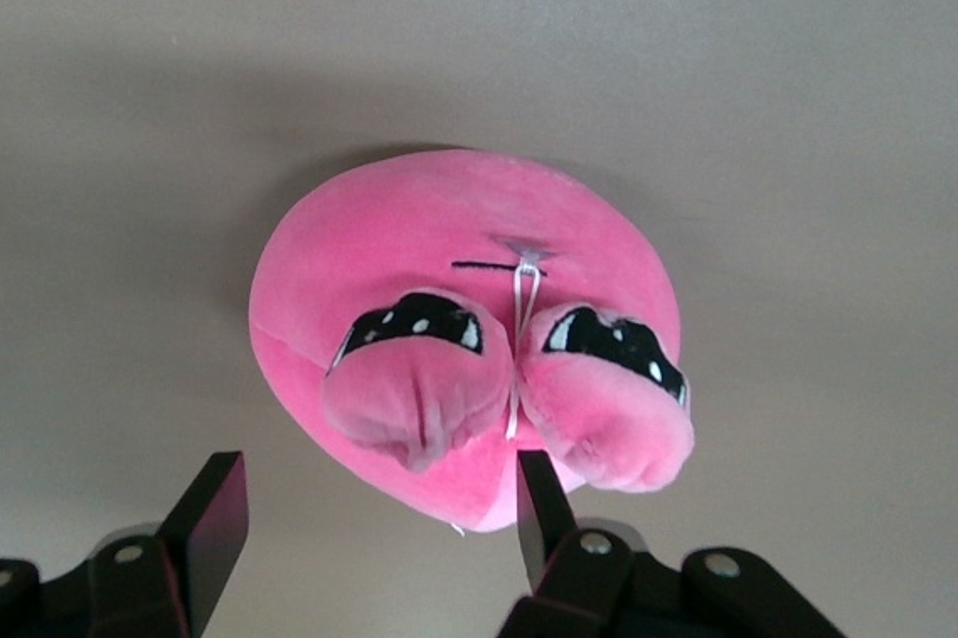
Sideways move to line up with the toy, please. Use a full sentence.
Measured sideways from the fingers, the position of the toy is 0.9 inches to the right.
In gripper-forward terms, how far away is the toy from the tips? Use a full sentence.
Along the gripper's pointing direction, the toy lies ahead of the fingertips by 1.4 inches.
